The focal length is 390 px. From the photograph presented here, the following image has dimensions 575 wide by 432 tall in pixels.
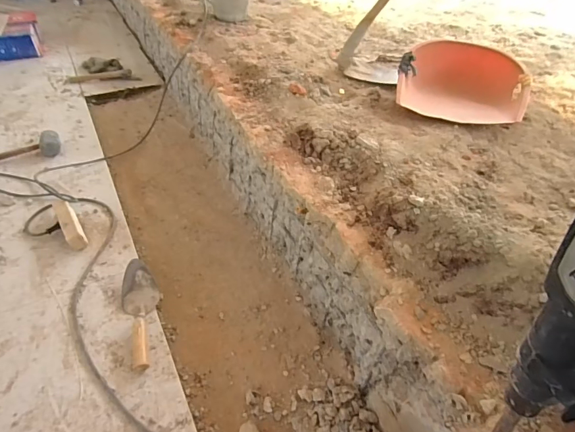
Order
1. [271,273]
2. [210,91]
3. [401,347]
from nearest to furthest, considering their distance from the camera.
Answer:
[401,347] → [271,273] → [210,91]

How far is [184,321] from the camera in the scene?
1.013 m

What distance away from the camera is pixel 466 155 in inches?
43.09

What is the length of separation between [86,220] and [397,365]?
100.4cm

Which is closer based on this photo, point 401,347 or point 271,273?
point 401,347

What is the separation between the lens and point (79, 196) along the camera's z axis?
132.7 centimetres

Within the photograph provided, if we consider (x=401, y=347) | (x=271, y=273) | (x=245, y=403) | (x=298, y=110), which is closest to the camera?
(x=401, y=347)

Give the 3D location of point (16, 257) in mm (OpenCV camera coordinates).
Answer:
(-780, 118, 1123)

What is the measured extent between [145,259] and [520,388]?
98.4cm

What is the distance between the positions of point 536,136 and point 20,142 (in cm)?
186.2

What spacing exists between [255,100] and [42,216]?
0.787 metres

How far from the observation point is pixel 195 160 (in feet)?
5.088

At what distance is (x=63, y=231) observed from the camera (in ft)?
3.683

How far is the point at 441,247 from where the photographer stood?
2.608ft

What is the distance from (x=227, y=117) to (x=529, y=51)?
1.506m

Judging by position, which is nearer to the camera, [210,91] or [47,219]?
[47,219]

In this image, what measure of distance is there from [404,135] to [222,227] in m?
0.642

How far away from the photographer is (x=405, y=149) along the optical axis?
1.102 meters

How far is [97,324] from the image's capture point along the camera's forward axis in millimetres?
965

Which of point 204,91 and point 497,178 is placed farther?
point 204,91

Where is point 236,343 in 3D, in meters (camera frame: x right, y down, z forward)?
(-0.127, 0.318, 0.973)

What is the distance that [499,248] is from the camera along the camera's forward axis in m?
0.727

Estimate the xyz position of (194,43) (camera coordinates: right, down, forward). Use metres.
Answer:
(-0.414, -0.765, 1.734)
